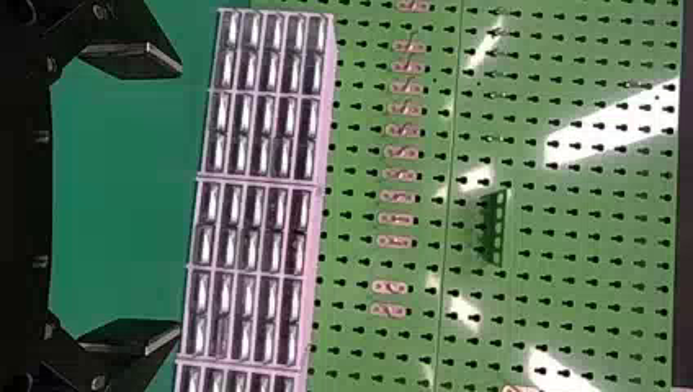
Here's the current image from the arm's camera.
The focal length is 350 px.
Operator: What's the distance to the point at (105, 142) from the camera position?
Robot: 17.0 in
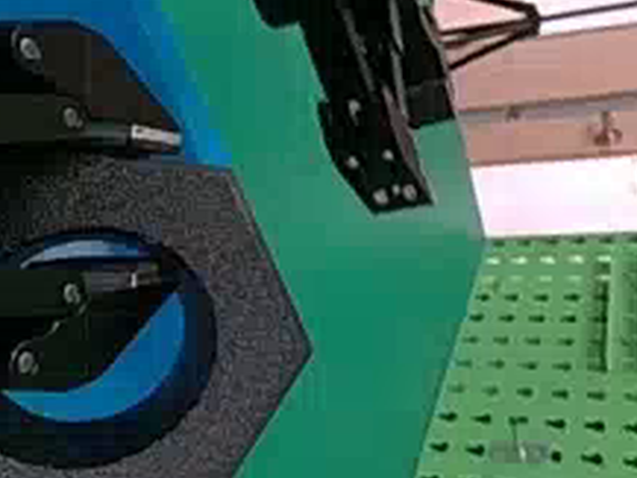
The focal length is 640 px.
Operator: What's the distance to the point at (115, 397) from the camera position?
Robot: 12.7 in
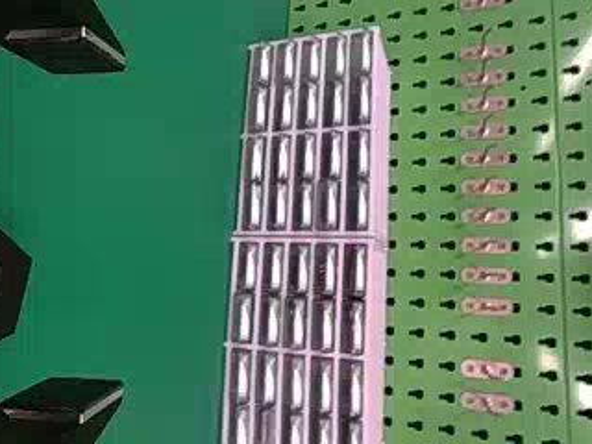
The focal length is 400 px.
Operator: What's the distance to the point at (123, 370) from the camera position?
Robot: 17.2 in
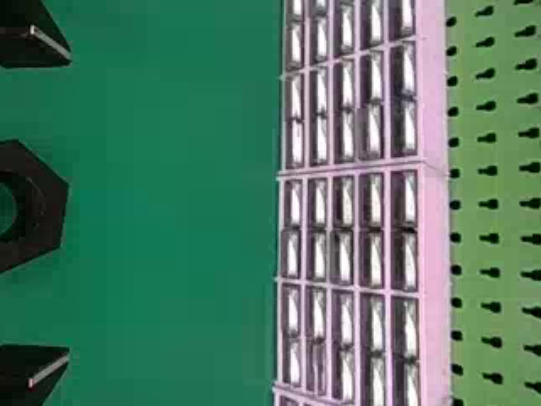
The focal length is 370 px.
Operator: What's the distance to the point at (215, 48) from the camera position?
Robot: 19.7 in
